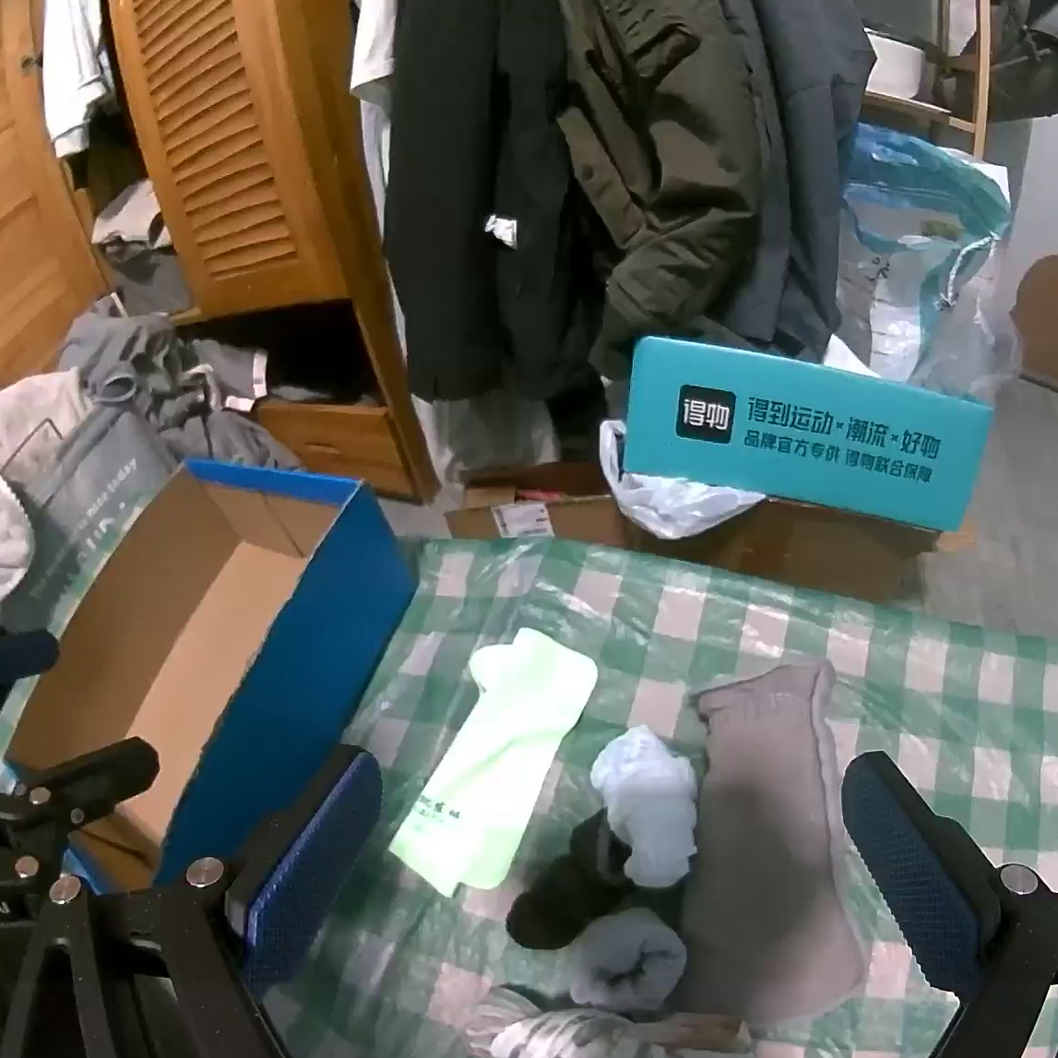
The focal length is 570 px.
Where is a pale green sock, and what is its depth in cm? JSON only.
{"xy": [465, 826], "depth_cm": 29.8}
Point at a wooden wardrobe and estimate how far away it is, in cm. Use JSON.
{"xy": [286, 209], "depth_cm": 53.8}
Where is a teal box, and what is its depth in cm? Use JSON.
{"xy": [711, 414], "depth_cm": 49.0}
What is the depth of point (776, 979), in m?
0.23
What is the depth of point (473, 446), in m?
0.82
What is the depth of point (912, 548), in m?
0.56
